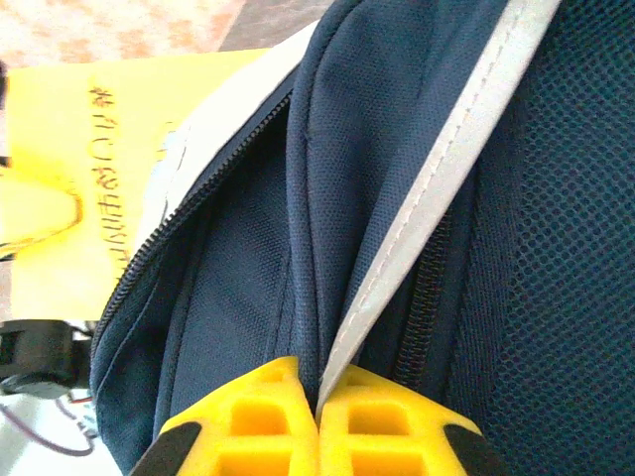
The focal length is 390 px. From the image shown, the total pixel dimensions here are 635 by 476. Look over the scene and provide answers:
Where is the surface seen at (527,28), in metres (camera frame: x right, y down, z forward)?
(0.037, -0.037, 0.069)

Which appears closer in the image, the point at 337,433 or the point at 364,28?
the point at 337,433

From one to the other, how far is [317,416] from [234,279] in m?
0.051

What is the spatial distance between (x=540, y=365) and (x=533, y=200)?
0.039 metres

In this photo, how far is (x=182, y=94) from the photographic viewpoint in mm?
208

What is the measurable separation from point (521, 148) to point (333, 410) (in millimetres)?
77

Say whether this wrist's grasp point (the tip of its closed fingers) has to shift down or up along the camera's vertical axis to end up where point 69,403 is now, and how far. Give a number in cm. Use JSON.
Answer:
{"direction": "down", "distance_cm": 19.3}

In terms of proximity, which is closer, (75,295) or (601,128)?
(601,128)

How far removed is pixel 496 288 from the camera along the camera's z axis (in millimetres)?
92

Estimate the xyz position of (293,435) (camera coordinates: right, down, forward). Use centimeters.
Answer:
(-0.4, 3.1, 6.0)

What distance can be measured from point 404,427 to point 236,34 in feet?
2.425

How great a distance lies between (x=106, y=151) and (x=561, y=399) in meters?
0.231

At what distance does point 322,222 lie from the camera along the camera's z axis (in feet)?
0.263

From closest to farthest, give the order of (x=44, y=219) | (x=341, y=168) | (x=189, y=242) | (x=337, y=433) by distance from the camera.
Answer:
(x=337, y=433)
(x=341, y=168)
(x=189, y=242)
(x=44, y=219)

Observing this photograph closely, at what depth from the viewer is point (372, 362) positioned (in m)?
0.090

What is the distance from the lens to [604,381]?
87mm

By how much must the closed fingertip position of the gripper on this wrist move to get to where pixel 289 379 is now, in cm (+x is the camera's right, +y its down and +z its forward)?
(-0.7, -0.5, -1.3)

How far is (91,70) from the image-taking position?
0.707 ft

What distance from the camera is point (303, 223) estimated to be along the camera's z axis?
3.14 inches

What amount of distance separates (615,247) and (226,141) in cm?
9.9

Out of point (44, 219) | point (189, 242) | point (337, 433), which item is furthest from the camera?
point (44, 219)

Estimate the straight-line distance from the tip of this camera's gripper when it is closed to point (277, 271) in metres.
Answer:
0.030

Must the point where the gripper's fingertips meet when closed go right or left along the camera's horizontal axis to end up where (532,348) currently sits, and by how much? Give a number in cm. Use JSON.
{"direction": "right", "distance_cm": 4.9}

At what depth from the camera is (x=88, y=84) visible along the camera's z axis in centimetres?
21.6

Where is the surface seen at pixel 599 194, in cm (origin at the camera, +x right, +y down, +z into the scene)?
(6.6, -0.9, 9.0)

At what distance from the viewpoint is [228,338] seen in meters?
0.105
